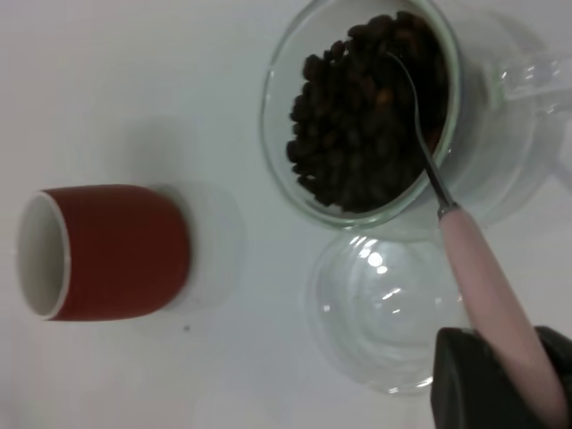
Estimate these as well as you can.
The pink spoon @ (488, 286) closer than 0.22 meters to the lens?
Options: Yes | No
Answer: Yes
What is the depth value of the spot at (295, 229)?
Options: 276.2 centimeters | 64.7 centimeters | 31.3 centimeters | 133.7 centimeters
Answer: 31.3 centimeters
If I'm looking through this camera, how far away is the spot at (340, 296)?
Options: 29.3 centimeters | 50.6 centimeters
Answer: 29.3 centimeters
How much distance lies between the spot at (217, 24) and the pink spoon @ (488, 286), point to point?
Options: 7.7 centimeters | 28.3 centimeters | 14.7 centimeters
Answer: 28.3 centimeters
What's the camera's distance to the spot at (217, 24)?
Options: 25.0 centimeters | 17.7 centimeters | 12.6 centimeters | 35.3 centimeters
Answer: 35.3 centimeters
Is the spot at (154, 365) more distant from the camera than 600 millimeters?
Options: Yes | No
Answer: No
